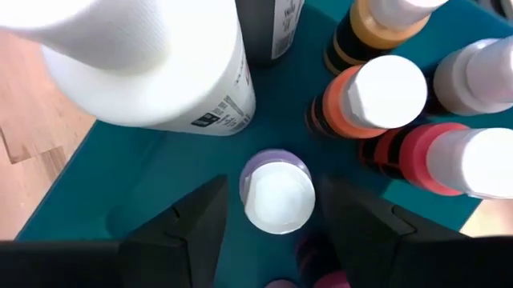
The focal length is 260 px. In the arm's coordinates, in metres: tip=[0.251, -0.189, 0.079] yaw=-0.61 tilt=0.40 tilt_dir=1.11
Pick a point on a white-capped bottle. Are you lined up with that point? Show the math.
White-capped bottle: at (278, 194)
Where the gripper would land: (280, 187)
Gap right in the picture ≈ -0.002 m
Gap up in the picture ≈ -0.001 m
Picture right, in the arm's axes = (cos(yaw), sin(yaw)) = (cos(-0.61), sin(-0.61)) = (0.820, -0.573)
Picture up, in the arm's axes = (-sin(yaw), cos(yaw)) = (0.573, 0.820)
Move = gap right × picture right + gap up × picture up = -0.002 × (0.820, -0.573) + (-0.001) × (0.573, 0.820) = (-0.002, 0.000) m
New position = tip + move = (0.251, -0.189) + (-0.002, 0.000) = (0.249, -0.189) m
Distance to move = √((-0.002)² + 0.000²) = 0.002 m
Lined up (within 0.02 m)? 0.002 < 0.02, so yes
